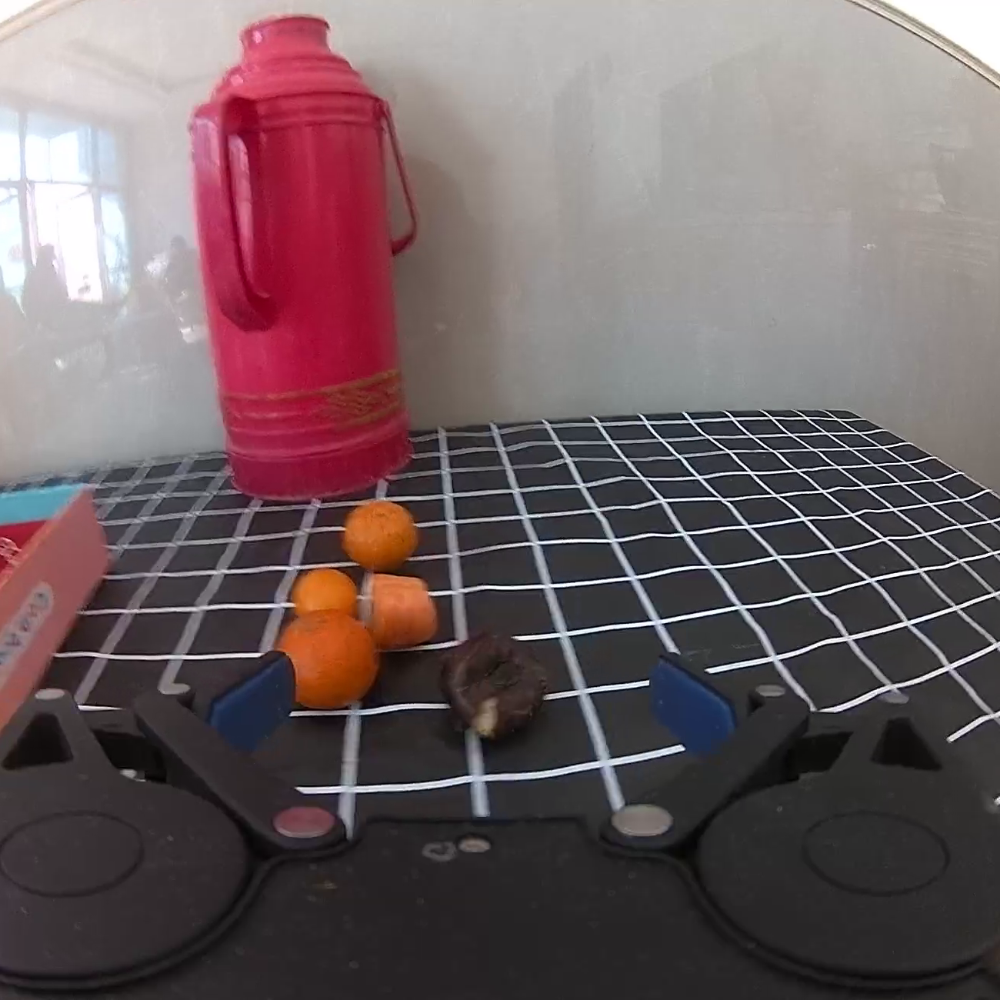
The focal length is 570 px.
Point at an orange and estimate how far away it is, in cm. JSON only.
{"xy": [333, 651], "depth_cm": 20.8}
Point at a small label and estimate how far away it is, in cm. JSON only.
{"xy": [17, 637], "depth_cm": 20.7}
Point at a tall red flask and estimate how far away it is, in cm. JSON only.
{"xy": [286, 144], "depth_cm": 28.5}
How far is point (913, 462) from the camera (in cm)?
41.8
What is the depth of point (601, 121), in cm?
41.9
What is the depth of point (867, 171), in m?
0.440
